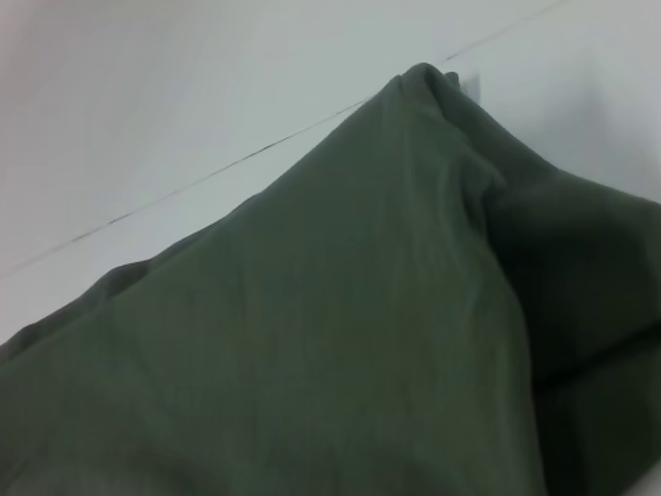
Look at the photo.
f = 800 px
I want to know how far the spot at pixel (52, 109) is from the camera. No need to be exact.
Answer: 28 inches.
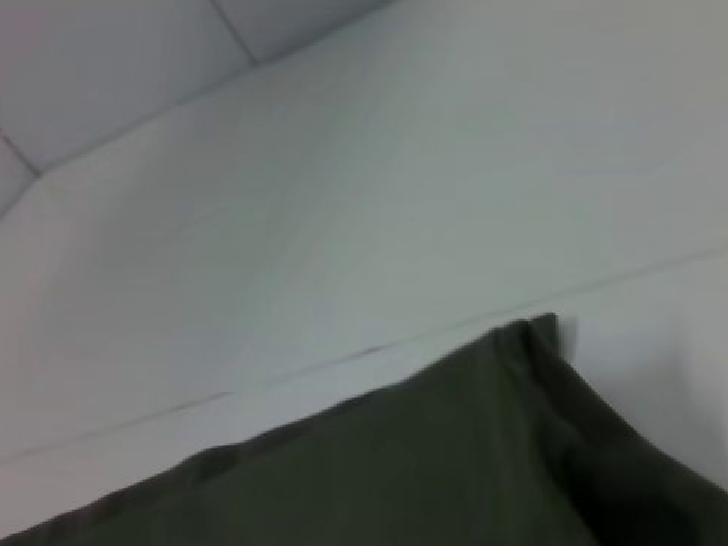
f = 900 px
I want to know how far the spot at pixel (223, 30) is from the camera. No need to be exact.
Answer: 41 inches.
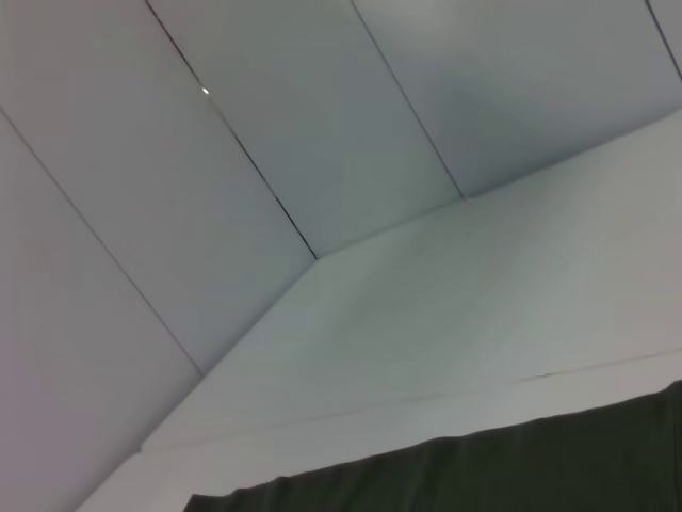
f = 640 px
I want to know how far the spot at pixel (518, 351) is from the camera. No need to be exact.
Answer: 24 inches.
